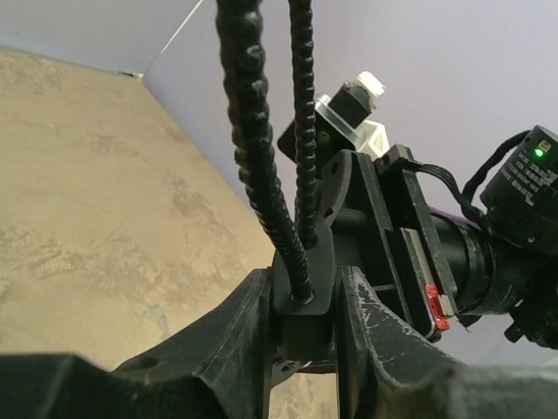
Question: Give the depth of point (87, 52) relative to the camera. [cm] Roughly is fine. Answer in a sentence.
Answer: From where the picture was taken, point (87, 52) is about 76 cm away.

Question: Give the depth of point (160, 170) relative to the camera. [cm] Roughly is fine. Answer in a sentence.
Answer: From where the picture was taken, point (160, 170) is about 69 cm away.

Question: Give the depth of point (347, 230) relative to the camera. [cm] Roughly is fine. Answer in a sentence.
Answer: From where the picture was taken, point (347, 230) is about 20 cm away.

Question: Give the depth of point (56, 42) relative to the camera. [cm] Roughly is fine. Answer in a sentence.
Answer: From where the picture was taken, point (56, 42) is about 71 cm away.

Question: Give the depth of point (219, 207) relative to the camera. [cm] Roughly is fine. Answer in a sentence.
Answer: From where the picture was taken, point (219, 207) is about 74 cm away.

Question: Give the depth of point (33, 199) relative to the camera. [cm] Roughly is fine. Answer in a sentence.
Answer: From where the picture was taken, point (33, 199) is about 48 cm away.

